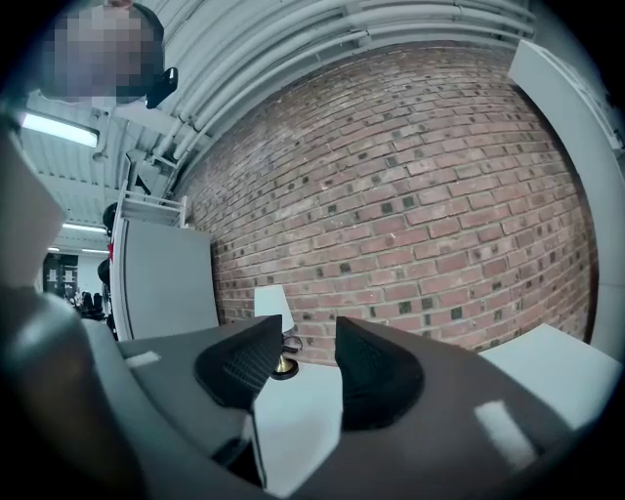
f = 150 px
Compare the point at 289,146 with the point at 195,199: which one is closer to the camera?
The point at 289,146
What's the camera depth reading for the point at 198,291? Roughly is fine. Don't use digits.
Seventy centimetres
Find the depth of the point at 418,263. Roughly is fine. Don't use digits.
Forty-two centimetres
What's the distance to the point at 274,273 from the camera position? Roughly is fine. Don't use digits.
Sixty-seven centimetres
